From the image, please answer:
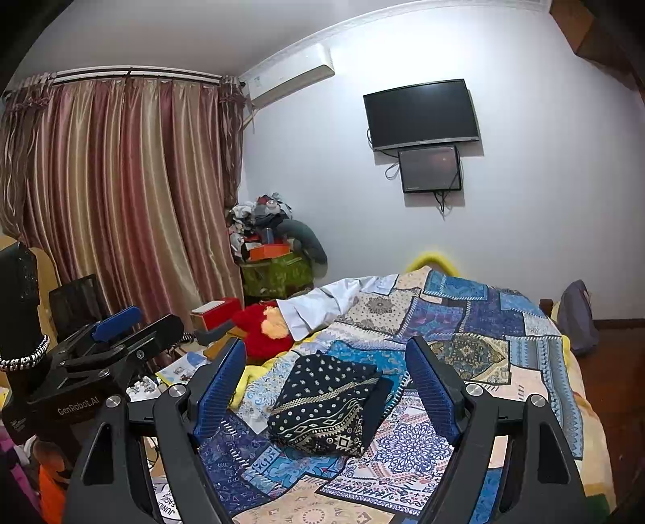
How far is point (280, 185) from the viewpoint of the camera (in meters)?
2.130

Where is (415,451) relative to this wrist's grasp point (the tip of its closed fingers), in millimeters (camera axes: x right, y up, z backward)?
(152, -268, -185)

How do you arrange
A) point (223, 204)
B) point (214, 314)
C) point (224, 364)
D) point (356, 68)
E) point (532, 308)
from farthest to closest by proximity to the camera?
point (223, 204), point (356, 68), point (214, 314), point (532, 308), point (224, 364)

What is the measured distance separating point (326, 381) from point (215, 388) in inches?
18.27

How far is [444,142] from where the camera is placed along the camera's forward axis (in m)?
1.288

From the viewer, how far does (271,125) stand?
200.1 cm

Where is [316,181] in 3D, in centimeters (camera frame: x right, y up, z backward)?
(-7.4, 73.6, -193.5)

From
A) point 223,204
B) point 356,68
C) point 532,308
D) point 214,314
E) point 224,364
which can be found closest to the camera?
point 224,364

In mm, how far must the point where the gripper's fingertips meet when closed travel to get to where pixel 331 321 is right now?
820

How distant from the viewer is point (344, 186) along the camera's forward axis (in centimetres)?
182.7

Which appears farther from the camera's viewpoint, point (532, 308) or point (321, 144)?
point (321, 144)

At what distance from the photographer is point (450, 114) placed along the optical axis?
1.188 metres

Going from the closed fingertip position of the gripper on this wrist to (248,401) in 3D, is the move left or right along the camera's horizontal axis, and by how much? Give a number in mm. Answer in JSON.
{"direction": "left", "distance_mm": 178}

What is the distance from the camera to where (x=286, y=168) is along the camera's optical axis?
80.80 inches

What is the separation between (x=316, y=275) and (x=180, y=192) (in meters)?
1.384

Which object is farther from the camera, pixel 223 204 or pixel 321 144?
pixel 223 204

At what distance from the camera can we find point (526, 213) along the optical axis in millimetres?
1171

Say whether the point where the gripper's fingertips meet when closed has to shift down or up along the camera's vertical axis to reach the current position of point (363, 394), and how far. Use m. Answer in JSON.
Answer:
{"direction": "down", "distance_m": 0.217}

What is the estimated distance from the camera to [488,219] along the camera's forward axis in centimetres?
133.7

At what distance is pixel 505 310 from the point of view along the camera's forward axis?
2.160 feet

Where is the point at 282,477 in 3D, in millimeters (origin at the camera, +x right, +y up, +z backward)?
(-80, -383, -336)

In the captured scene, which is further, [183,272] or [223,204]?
[223,204]

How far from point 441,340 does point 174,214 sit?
1.938 meters

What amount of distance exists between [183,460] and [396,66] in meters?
2.053

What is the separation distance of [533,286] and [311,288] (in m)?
1.831

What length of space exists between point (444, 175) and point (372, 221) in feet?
2.104

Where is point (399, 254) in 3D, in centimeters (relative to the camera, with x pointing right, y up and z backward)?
(54.5, 12.7, -176.4)
